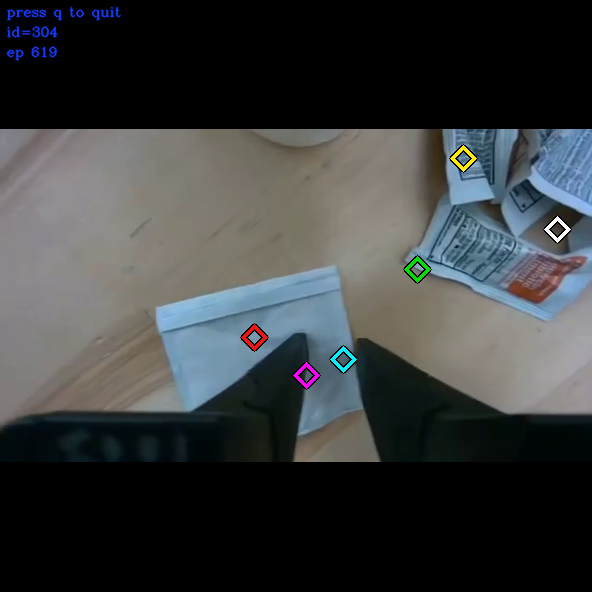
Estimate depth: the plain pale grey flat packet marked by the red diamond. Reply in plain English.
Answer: The camera is separated from the plain pale grey flat packet marked by the red diamond by 0.101 m.
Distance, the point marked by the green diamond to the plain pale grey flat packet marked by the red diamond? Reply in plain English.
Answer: In the real scene, the point marked by the green diamond and the plain pale grey flat packet marked by the red diamond are separated by 0.059 m, point to point.
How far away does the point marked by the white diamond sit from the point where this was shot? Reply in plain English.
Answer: The point marked by the white diamond lies at roughly 0.094 m from the camera.
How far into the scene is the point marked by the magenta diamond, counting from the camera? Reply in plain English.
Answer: The estimated depth of the point marked by the magenta diamond from the camera is 0.102 m.
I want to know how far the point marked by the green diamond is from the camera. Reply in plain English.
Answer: The camera sees the point marked by the green diamond at a depth of 0.100 m.
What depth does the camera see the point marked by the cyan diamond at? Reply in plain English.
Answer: From where the picture was taken, the point marked by the cyan diamond is about 0.102 m away.
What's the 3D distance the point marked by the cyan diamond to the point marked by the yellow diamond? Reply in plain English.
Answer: Measured point to point, the point marked by the cyan diamond and the point marked by the yellow diamond are 0.072 m apart.
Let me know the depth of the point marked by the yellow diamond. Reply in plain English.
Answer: The z-distance from the camera to the point marked by the yellow diamond is 0.087 m.
